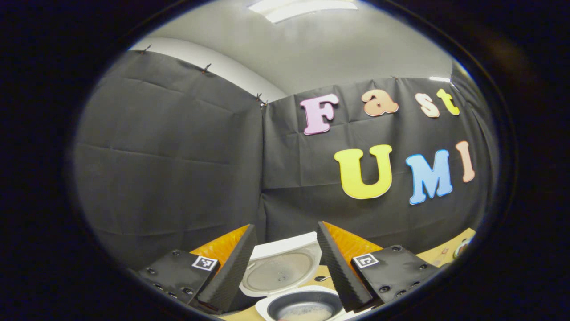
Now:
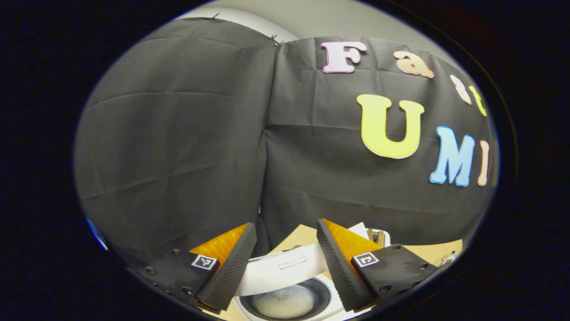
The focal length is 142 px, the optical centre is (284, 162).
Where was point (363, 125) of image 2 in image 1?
[342, 178]
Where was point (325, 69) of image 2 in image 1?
[306, 132]
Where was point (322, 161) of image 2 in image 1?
[313, 213]
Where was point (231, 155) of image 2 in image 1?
[235, 215]
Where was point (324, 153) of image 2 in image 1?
[315, 206]
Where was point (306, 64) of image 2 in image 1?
[289, 128]
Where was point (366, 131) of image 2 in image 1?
[346, 183]
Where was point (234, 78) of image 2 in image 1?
[231, 147]
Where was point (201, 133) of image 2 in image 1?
[209, 198]
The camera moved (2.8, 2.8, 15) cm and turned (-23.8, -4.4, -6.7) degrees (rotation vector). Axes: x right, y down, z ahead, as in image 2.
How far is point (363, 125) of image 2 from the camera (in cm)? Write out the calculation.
Match in image 1: (342, 178)
Lens distortion: too large to triangulate
Depth by eye ≈ 55.6 cm
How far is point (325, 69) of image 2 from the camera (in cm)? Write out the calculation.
Match in image 1: (306, 132)
Lens distortion: too large to triangulate
Depth by eye ≈ 62.5 cm
